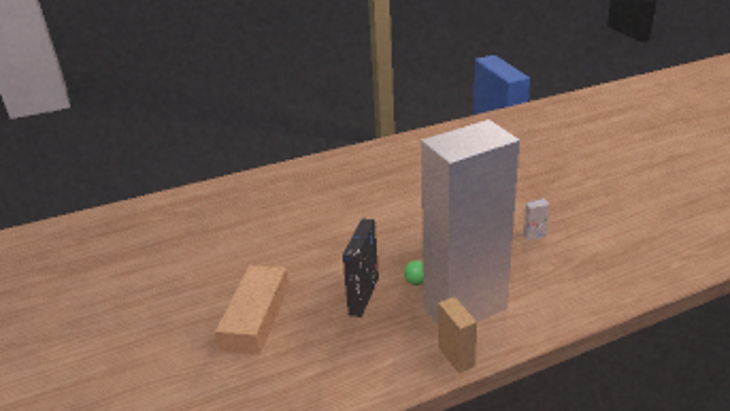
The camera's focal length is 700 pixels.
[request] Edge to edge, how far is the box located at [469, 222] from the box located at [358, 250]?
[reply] About 69 mm
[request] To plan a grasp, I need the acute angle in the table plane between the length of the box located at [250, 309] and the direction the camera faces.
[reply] About 13 deg
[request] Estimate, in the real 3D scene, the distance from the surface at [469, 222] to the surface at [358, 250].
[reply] About 139 mm
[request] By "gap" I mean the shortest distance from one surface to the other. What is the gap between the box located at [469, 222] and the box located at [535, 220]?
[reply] About 113 mm
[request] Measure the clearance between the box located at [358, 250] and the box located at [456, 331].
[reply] About 104 mm
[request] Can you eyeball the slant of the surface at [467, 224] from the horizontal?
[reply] About 90 deg
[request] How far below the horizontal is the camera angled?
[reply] About 34 deg
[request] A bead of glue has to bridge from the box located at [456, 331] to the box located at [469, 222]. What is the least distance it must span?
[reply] About 10 mm
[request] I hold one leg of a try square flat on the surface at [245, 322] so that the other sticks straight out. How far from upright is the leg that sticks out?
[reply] About 2 deg
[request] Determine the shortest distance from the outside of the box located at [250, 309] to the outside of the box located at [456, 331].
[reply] About 199 mm
